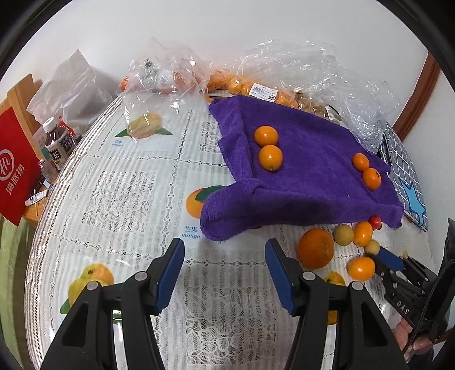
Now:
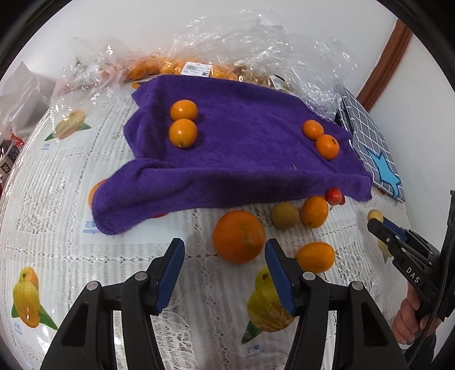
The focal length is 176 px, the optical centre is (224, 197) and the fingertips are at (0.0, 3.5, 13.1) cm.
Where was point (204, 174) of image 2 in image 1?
[299, 198]
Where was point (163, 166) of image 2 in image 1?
[265, 187]
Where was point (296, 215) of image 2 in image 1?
[352, 235]
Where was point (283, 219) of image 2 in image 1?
[344, 237]
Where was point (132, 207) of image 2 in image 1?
[236, 219]
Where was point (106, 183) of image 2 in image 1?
[220, 195]
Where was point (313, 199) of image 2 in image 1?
[363, 223]
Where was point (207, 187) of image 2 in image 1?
[296, 208]
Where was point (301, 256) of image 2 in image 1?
[350, 268]
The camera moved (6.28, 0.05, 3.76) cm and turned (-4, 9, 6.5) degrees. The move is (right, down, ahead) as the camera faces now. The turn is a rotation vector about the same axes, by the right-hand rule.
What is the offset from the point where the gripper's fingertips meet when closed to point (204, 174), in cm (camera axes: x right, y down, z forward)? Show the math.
In image 1: (299, 198)
Lens distortion: too large to triangulate
Depth ≈ 13.5 cm
Right of the camera = (x − centre x) × depth ÷ focal length = (204 − 224) × 13.5 ÷ 176 = -1.5 cm
Down from the camera = (y − centre y) × depth ÷ focal length = (174 − 197) × 13.5 ÷ 176 = -1.8 cm
From the fingertips = (right, down, depth) − fingertips = (-1.5, -1.8, 13.5) − (0.0, 3.5, 13.1) = (-1.5, -5.3, 0.4) cm
Between the fingers? no
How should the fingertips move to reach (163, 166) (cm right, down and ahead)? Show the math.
In image 1: (265, 187)
Lens distortion: small
With the camera's turn undone = (265, 187) rotated by (4, -9, -6.5) degrees = (235, 172)
Disparity in x = 235 − 163 = 72 px
Pixels from centre = 235 − 224 = 11 px
Depth = (focal length × move right − pixels from centre × move ahead) ÷ disparity = (176 × 6.28 − 11 × 3.76) ÷ 72 = (1105.28 − 41.36) ÷ 72 = 1063.92 ÷ 72 = 14.8 cm
Right of the camera ≈ -5.5 cm
Down from the camera ≈ -2.8 cm
From the fingertips = (right, down, depth) − fingertips = (-5.5, -2.8, 14.8) − (0.0, 3.5, 13.1) = (-5.5, -6.3, 1.7) cm
Between the fingers? no
